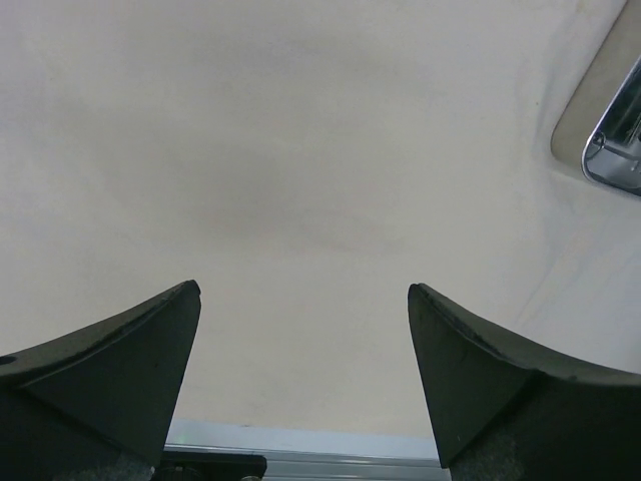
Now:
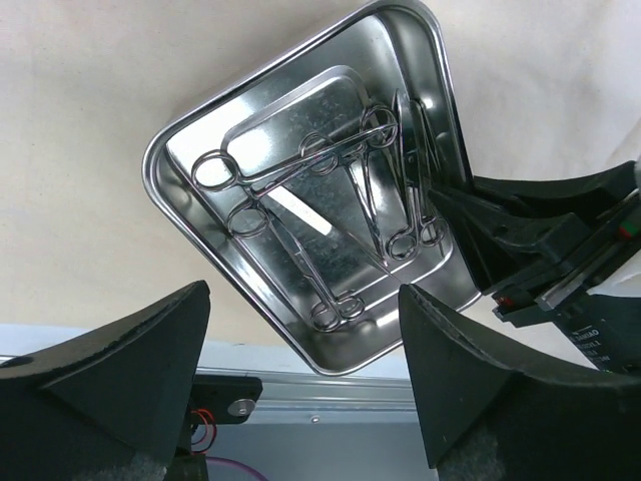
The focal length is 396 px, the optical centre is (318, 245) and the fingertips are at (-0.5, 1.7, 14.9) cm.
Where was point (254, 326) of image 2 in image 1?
[259, 409]
